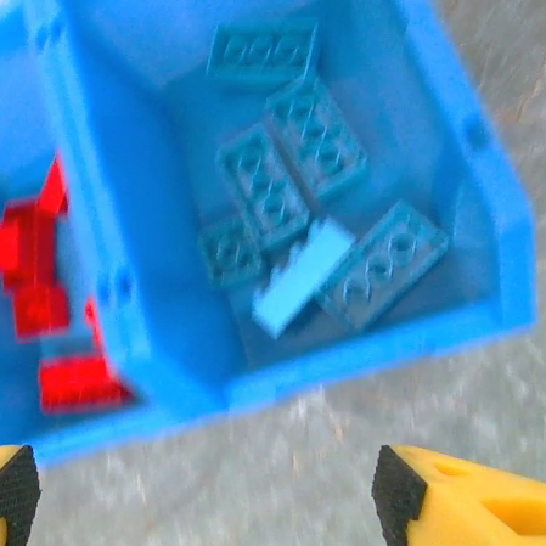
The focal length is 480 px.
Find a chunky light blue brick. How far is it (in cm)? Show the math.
Location: (293, 285)
Opposite edges: (259, 323), (341, 227)
Size in the image = sqrt((341 - 259)^2 + (323 - 227)^2) = 126 px
Physical size ≈ 6.5 cm
Depth = focal length * physical size / size in the image = 480 * 6.5 / 126 = 24.8 cm
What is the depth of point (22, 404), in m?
0.315
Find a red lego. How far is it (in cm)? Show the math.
Location: (40, 303)
Opposite edges: (15, 312), (69, 308)
Size in the image = sqrt((69 - 15)^2 + (312 - 308)^2) = 54 px
Physical size ≈ 3.7 cm
Depth = focal length * physical size / size in the image = 480 * 3.7 / 54 = 32.9 cm
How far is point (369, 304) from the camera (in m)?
0.244
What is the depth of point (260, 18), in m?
0.291
